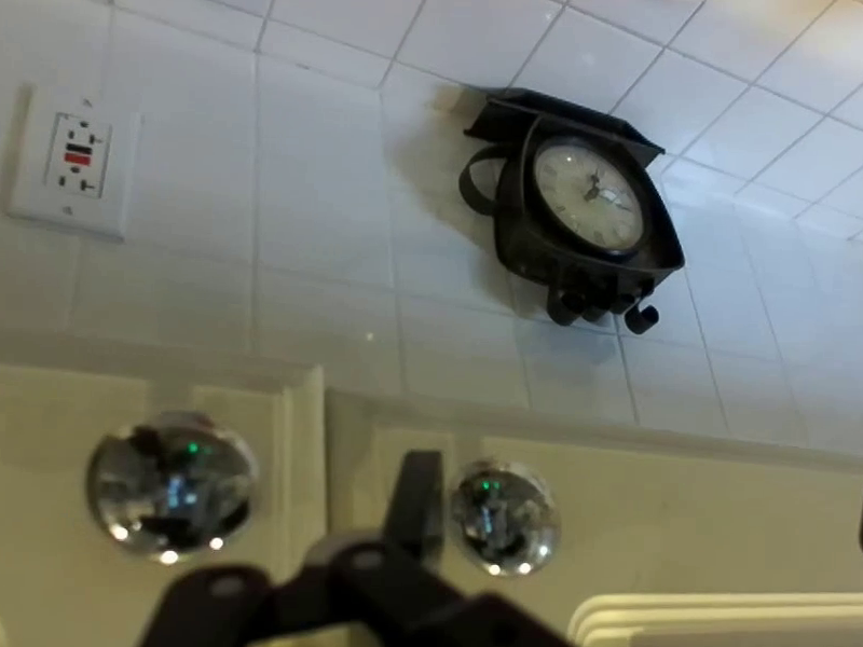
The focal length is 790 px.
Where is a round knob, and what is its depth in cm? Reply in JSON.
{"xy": [507, 518], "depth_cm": 20.2}
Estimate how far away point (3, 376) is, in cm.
15.6
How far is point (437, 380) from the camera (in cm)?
59.9
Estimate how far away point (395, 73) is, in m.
0.696
